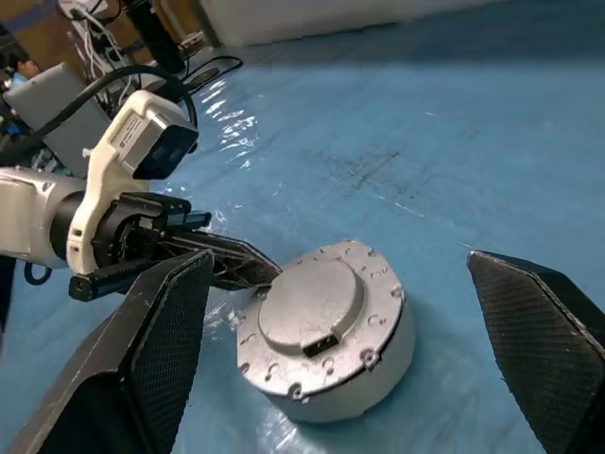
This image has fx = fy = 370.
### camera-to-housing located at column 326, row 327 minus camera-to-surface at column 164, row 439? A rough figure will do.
About 4 inches

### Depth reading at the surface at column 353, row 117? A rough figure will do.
About 17 inches

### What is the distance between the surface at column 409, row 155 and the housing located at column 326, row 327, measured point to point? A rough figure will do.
About 8 inches

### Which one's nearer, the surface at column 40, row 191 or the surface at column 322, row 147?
The surface at column 40, row 191

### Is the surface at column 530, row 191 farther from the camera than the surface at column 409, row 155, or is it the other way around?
The surface at column 409, row 155

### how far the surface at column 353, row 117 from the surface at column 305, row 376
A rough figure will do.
About 13 inches

